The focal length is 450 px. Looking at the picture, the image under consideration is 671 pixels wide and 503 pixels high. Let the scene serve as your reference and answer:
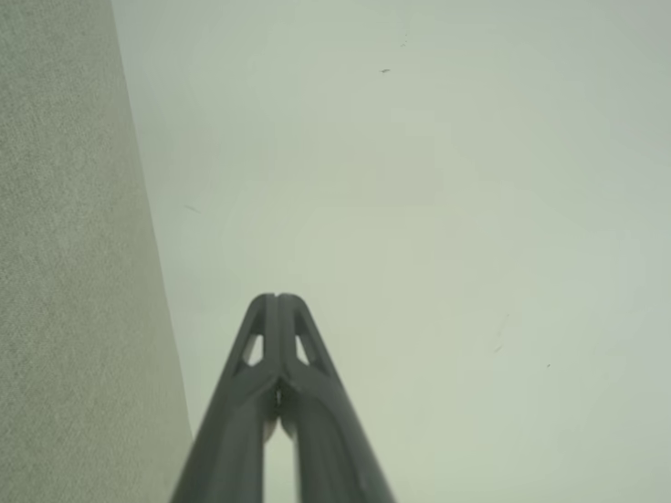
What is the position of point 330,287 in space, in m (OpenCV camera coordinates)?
(-0.007, 0.054, 0.675)

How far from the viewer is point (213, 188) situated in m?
0.593

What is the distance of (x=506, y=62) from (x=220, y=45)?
0.325 meters

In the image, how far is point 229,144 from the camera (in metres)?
0.568

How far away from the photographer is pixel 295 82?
0.544 meters

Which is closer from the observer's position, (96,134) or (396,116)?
(96,134)

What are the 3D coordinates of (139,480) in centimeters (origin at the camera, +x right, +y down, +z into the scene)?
(-16.5, 19.6, 33.9)

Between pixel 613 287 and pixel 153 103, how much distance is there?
668 millimetres

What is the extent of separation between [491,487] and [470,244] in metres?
0.528

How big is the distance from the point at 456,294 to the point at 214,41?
469mm

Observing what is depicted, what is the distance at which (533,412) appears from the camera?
800mm

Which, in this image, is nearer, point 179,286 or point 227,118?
point 227,118

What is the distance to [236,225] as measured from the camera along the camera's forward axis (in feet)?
2.039

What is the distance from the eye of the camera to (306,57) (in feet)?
1.753

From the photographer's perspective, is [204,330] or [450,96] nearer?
[450,96]

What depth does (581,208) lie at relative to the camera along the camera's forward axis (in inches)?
24.64

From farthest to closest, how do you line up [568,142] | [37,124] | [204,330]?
[204,330] > [568,142] > [37,124]

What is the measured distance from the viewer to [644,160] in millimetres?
593

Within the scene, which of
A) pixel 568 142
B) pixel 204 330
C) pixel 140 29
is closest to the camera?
pixel 140 29

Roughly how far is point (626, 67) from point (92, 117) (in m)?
0.555

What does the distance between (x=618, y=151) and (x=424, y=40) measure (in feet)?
0.879

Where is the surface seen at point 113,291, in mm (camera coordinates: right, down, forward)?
(-155, 27, 290)

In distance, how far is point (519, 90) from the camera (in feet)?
1.848
